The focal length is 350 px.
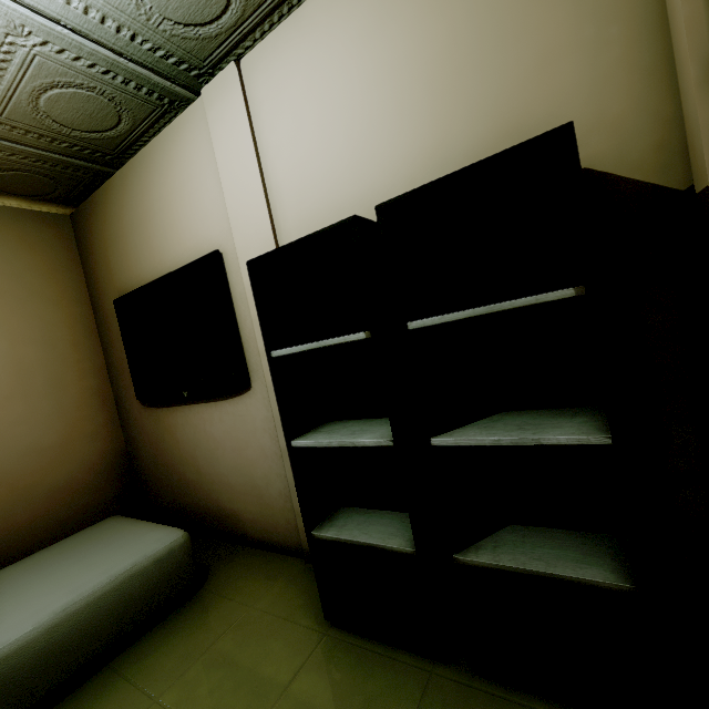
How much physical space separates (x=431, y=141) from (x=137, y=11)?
1366mm

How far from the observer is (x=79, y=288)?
3051 millimetres

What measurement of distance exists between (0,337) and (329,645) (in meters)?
3.04

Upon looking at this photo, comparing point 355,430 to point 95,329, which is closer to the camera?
point 355,430

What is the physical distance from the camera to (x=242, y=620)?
1.77 m

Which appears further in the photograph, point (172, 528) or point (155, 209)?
point (155, 209)

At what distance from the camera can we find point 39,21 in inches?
57.4

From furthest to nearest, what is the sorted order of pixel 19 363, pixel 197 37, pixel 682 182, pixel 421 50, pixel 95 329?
pixel 95 329
pixel 19 363
pixel 197 37
pixel 421 50
pixel 682 182

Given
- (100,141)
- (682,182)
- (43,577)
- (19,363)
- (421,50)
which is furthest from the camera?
(19,363)

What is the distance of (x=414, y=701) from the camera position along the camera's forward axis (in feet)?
4.01

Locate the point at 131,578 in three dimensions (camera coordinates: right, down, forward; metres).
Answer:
(-1.12, 1.13, 1.78)

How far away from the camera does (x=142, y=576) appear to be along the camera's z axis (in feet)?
5.98

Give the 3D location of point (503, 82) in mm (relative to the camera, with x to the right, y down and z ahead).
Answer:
(527, -963, 1255)

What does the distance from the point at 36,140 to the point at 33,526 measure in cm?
262

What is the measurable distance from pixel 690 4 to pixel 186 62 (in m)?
2.01

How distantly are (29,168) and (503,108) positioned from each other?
2.93 metres

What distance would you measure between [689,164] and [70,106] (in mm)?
2787

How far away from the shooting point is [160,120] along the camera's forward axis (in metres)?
2.16

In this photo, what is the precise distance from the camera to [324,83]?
162cm

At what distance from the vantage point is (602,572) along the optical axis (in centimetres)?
103

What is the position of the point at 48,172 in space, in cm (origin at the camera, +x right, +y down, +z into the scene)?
(-210, -125, 243)

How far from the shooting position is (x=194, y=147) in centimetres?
212
